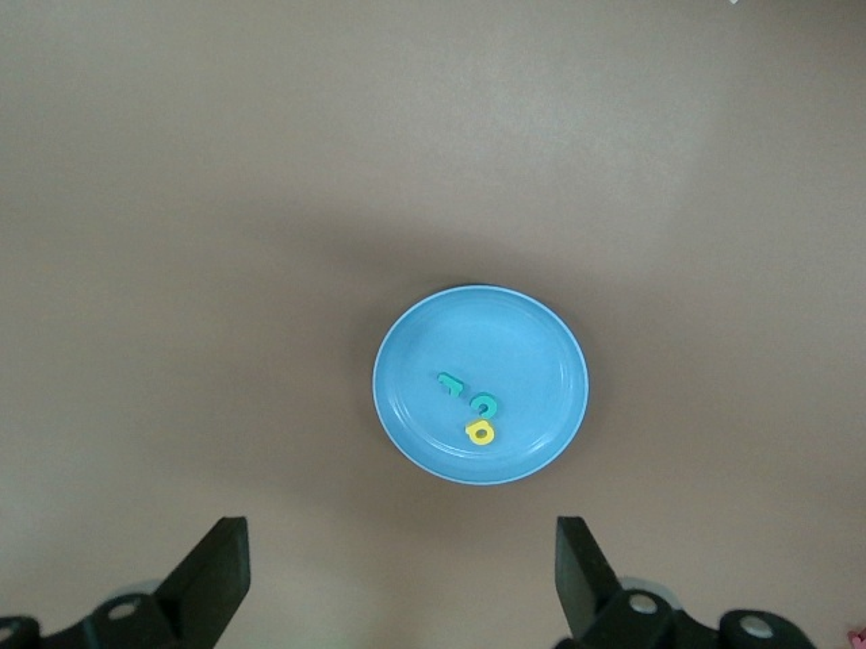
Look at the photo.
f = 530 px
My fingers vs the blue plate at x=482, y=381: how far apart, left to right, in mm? right by 53mm
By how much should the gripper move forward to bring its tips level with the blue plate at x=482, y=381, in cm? 33.6cm
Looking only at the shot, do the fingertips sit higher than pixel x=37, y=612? yes
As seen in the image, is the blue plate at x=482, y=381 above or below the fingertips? above
